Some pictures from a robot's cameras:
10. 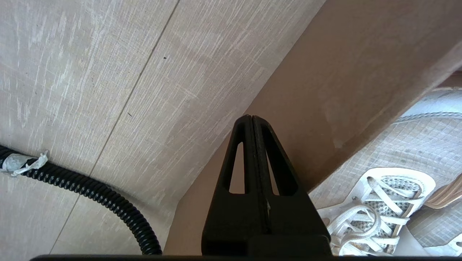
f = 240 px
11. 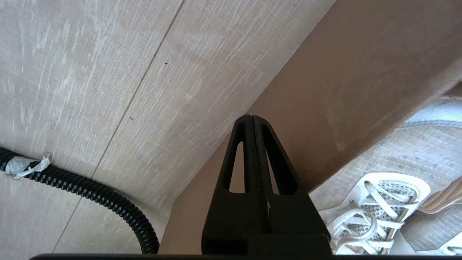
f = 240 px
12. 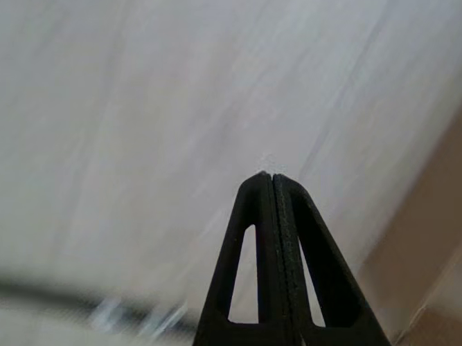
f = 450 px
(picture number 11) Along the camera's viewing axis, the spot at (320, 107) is 12.9 centimeters out.
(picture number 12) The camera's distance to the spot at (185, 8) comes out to 38.9 centimeters.
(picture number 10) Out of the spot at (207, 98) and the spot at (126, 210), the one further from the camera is the spot at (126, 210).
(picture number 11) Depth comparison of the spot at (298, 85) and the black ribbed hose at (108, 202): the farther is the black ribbed hose at (108, 202).
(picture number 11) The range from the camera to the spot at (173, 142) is 27.8 centimeters.
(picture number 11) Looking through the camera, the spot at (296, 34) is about 20.0 centimeters away.
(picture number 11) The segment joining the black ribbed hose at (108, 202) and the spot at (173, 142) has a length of 13.4 centimeters.
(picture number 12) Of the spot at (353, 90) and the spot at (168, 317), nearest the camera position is the spot at (353, 90).
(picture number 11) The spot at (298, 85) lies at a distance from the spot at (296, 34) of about 6.0 centimeters.
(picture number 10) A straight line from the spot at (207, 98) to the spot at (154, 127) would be 7.4 centimeters long.
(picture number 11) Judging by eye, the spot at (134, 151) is 29.2 centimeters from the camera.
